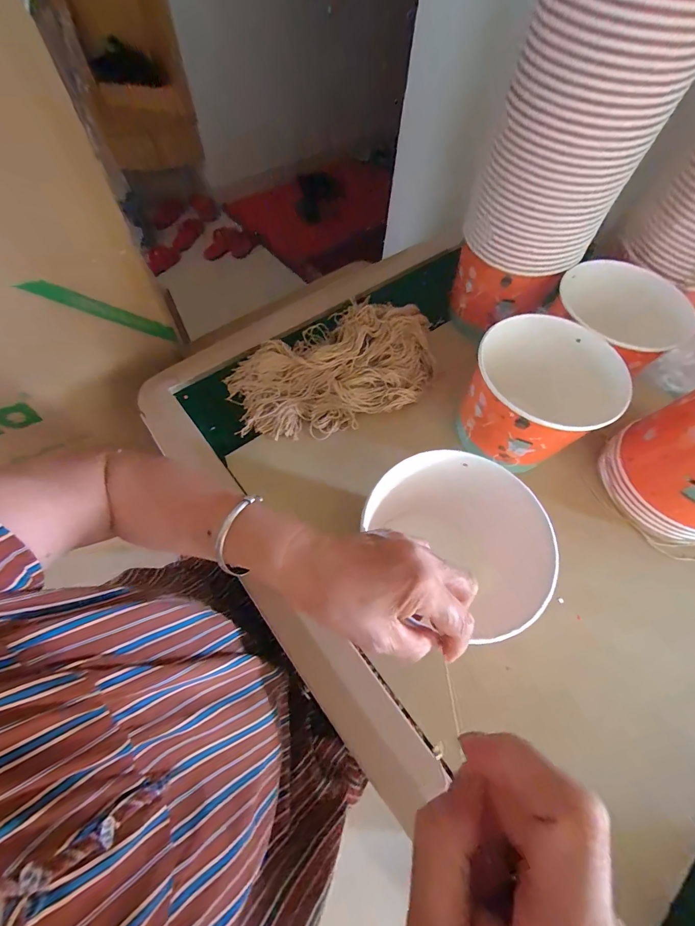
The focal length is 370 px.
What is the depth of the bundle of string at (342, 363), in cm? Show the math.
Endpoints: (228, 398), (426, 317)
Real size ≈ 30.3 cm
Size in pixels = √((426 − 228)² + (398 − 317)²) = 214 px
Distance = focal length × real size / size in pixels = 370 × 30.3 / 214 = 52.4 cm
